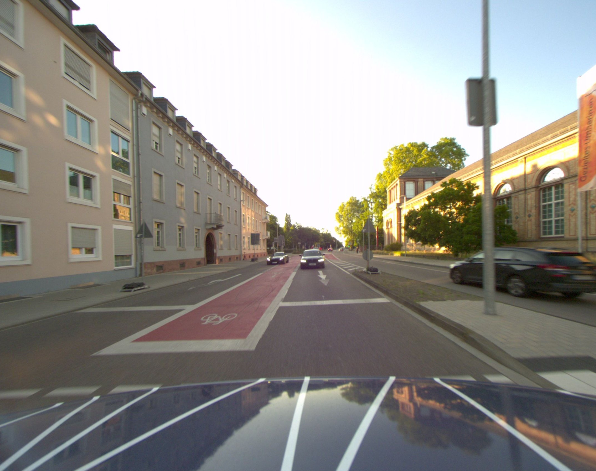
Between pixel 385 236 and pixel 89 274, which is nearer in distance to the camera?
pixel 89 274

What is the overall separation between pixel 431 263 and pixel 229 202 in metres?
24.2

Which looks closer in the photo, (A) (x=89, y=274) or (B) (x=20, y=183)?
(B) (x=20, y=183)

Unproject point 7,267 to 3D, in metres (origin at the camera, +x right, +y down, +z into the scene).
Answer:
(-9.99, 1.14, 9.07)

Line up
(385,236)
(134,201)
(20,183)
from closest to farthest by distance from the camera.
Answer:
(20,183) → (134,201) → (385,236)

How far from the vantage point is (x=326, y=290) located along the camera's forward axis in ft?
31.9

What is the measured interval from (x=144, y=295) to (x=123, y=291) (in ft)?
2.63

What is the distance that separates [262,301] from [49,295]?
9.05m

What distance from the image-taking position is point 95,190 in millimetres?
12977

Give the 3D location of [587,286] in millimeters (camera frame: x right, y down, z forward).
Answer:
(6451, 1131, 5285)

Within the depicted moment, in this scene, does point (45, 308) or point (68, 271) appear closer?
point (45, 308)

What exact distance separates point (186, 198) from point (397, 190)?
48021 mm

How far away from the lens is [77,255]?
12.0 m

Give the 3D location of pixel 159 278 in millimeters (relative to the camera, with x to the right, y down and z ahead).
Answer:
(-8530, 2709, 15849)

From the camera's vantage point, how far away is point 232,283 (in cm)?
1346

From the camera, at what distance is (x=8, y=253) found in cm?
955

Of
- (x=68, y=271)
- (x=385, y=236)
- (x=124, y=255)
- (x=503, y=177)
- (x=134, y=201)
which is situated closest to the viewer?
(x=68, y=271)

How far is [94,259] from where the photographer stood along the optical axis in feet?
41.9

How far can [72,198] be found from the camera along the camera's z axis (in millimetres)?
11960

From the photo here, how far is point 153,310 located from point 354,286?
717 centimetres

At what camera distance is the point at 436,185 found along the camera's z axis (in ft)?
144

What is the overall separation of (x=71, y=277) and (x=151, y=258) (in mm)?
5619

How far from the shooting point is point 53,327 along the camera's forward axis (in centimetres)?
614
